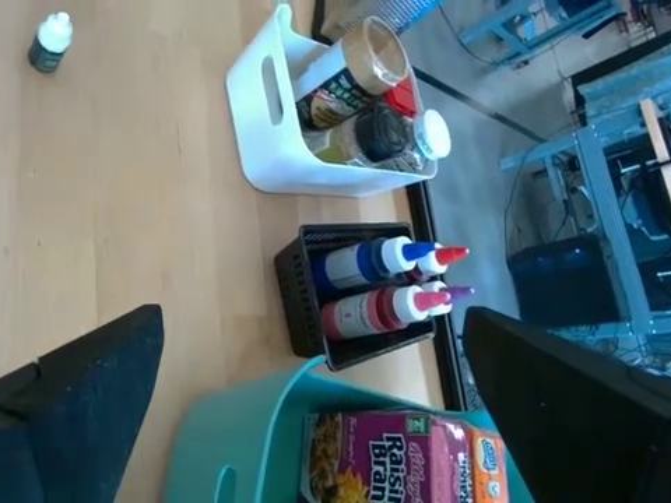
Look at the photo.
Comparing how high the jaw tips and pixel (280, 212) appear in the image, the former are lower.
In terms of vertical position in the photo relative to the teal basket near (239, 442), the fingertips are further up.
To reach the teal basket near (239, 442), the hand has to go left.
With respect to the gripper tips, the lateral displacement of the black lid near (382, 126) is 2.9 in right.
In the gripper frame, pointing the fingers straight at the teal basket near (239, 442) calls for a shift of 1.1 in left and 4.5 in down.
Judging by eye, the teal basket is 8.9 in from the camera.
